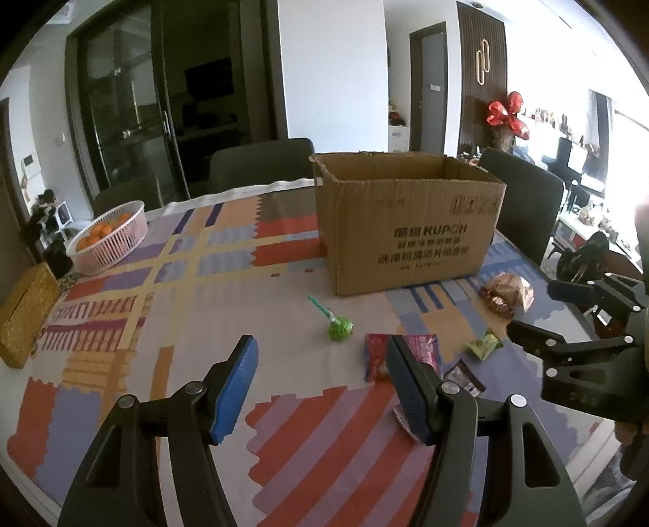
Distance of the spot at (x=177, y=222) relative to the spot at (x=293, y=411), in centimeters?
~54.6 centimeters
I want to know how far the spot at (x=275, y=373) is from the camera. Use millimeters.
239 millimeters.
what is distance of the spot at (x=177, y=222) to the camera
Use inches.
Close to 21.4 inches.
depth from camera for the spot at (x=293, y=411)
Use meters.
I'd estimate 0.207 meters.
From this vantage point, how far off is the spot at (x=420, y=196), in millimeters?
About 235 millimeters from the camera.
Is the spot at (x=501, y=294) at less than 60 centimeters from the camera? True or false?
true
